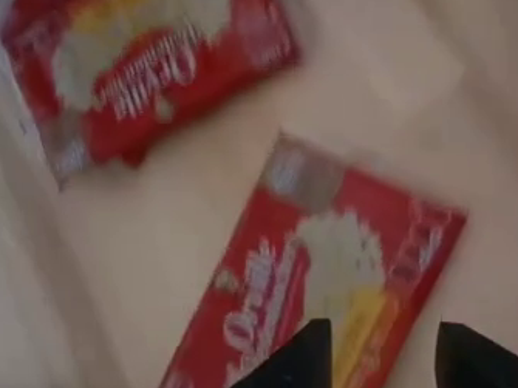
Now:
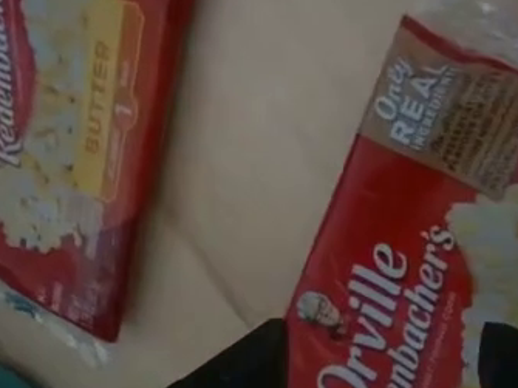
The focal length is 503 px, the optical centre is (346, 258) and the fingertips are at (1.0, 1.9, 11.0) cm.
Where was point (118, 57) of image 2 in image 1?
[372, 327]
